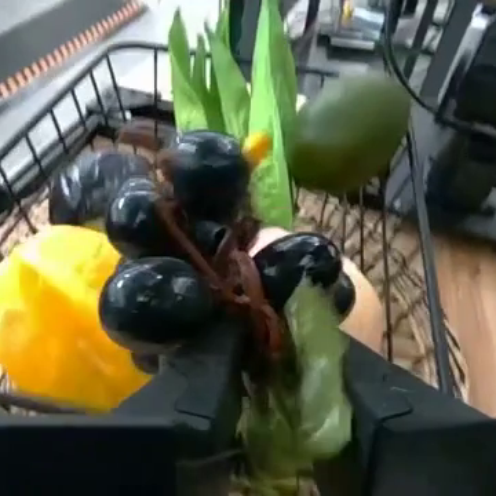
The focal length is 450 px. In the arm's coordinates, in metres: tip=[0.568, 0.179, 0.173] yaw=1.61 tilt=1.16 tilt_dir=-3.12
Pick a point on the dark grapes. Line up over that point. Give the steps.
Dark grapes: pixel (185, 239)
Where the gripper would land: (272, 329)
Error right in the picture ~ -0.022 m
Error up in the picture ~ 0.018 m
Picture right, in the arm's axes = (cos(yaw), sin(yaw)) = (cos(1.61), sin(1.61)) = (-0.039, 0.999)
Picture up, in the arm's axes = (-sin(yaw), cos(yaw)) = (-0.999, -0.039)
Move = error right * picture right + error up * picture up = -0.022 * (-0.039, 0.999) + 0.018 * (-0.999, -0.039) = (-0.017, -0.023) m
Goal = tip + move = (0.568, 0.179) + (-0.017, -0.023) = (0.551, 0.156) m
Distance to move = sqrt((-0.017)**2 + (-0.023)**2) = 0.029 m
Already lined up (within 0.02 m)? 0.029 >= 0.02, so no
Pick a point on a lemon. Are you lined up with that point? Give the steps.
Lemon: pixel (51, 320)
Where the gripper would land: (272, 329)
Error right in the picture ~ -0.077 m
Error up in the picture ~ 0.038 m
Picture right, in the arm's axes = (cos(yaw), sin(yaw)) = (cos(1.61), sin(1.61)) = (-0.039, 0.999)
Picture up, in the arm's axes = (-sin(yaw), cos(yaw)) = (-0.999, -0.039)
Move = error right * picture right + error up * picture up = -0.077 * (-0.039, 0.999) + 0.038 * (-0.999, -0.039) = (-0.035, -0.078) m
Goal = tip + move = (0.568, 0.179) + (-0.035, -0.078) = (0.533, 0.101) m
Distance to move = sqrt((-0.035)**2 + (-0.078)**2) = 0.085 m
Lined up (within 0.02 m)? 0.085 >= 0.02, so no
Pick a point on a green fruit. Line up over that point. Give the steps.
Green fruit: pixel (346, 131)
Where the gripper would land: (272, 329)
Error right in the picture ~ 0.058 m
Error up in the picture ~ 0.166 m
Picture right, in the arm's axes = (cos(yaw), sin(yaw)) = (cos(1.61), sin(1.61)) = (-0.039, 0.999)
Picture up, in the arm's axes = (-sin(yaw), cos(yaw)) = (-0.999, -0.039)
Move = error right * picture right + error up * picture up = 0.058 * (-0.039, 0.999) + 0.166 * (-0.999, -0.039) = (-0.168, 0.051) m
Goal = tip + move = (0.568, 0.179) + (-0.168, 0.051) = (0.400, 0.230) m
Distance to move = sqrt((-0.168)**2 + 0.051**2) = 0.176 m
Already lined up (within 0.02 m)? 0.176 >= 0.02, so no
